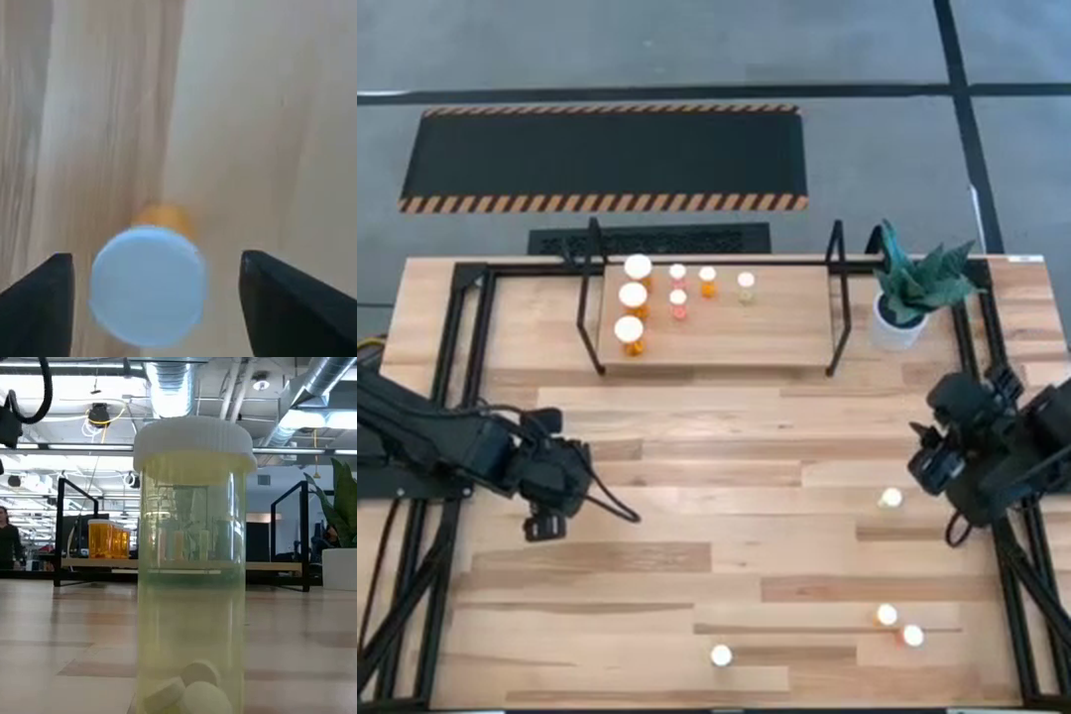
Which of the spot at pixel (72, 228) and the orange bottle located at (150, 284) is at the greater distance from the camera? Answer in a sentence.
Between the spot at pixel (72, 228) and the orange bottle located at (150, 284), the greater distance from the camera belongs to the spot at pixel (72, 228).
How much greater is the camera distance to the spot at pixel (115, 161) than to the spot at pixel (295, 330)? Use centimeters. A rough figure will do. Answer in a sentence.
From the viewpoint, the spot at pixel (115, 161) is farther than the spot at pixel (295, 330) by approximately 8 centimetres.
I'd like the distance from the camera to the spot at pixel (256, 139). Use centimeters. A rough figure will do. Answer in a sentence.
The distance between the lens and the spot at pixel (256, 139) is 17 centimetres.
How much distance separates the camera from the spot at pixel (124, 161)? Use centimeters. A rough figure will do. Answer in a sentence.
The camera is separated from the spot at pixel (124, 161) by 17 centimetres.
Estimate how far from the lens the spot at pixel (170, 198) is. Use centimeters. A rough figure will do. Answer in a sentence.
Looking through the camera, the spot at pixel (170, 198) is about 17 centimetres away.
please estimate depth for the spot at pixel (86, 320)
Use centimeters. A rough figure will do. Answer in a sentence.
In this image, the depth of the spot at pixel (86, 320) is roughly 17 centimetres.
